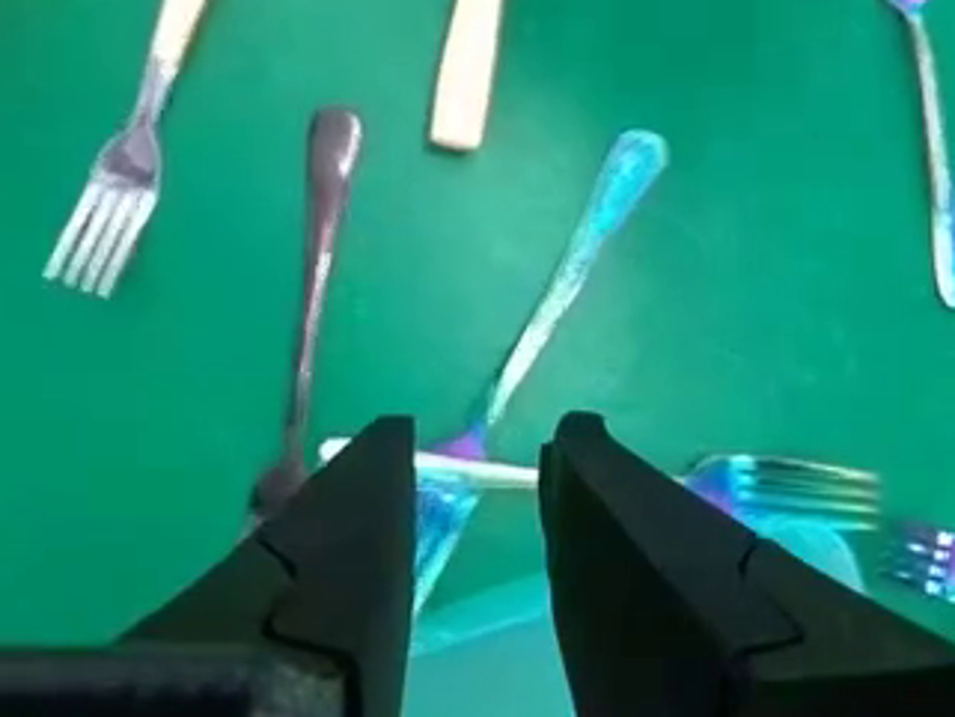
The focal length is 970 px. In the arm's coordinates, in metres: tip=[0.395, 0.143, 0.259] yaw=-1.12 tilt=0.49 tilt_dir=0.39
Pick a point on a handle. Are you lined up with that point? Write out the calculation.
Handle: at (465, 84)
Where the gripper would land: (389, 432)
Gap right in the image ≈ 0.029 m
Gap up in the image ≈ 0.131 m
Image right, in the arm's axes = (cos(yaw), sin(yaw)) = (cos(-1.12), sin(-1.12)) = (0.436, -0.900)
Image up, in the arm's axes = (-sin(yaw), cos(yaw)) = (0.900, 0.436)
Move = gap right × image right + gap up × image up = 0.029 × (0.436, -0.900) + 0.131 × (0.900, 0.436) = (0.131, 0.031) m
Goal = tip + move = (0.395, 0.143) + (0.131, 0.031) = (0.526, 0.174) m
Length of the move = √(0.131² + 0.031²) = 0.135 m
Lined up (within 0.02 m)? 0.135 ≥ 0.02, so no
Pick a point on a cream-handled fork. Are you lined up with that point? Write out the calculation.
Cream-handled fork: at (114, 209)
Where the gripper would land: (389, 432)
Gap right in the image ≈ -0.103 m
Gap up in the image ≈ 0.082 m
Image right, in the arm's axes = (cos(yaw), sin(yaw)) = (cos(-1.12), sin(-1.12)) = (0.436, -0.900)
Image up, in the arm's axes = (-sin(yaw), cos(yaw)) = (0.900, 0.436)
Move = gap right × image right + gap up × image up = -0.103 × (0.436, -0.900) + 0.082 × (0.900, 0.436) = (0.029, 0.128) m
Goal = tip + move = (0.395, 0.143) + (0.029, 0.128) = (0.424, 0.271) m
Length of the move = √(0.029² + 0.128²) = 0.131 m
Lined up (within 0.02 m)? 0.131 ≥ 0.02, so no
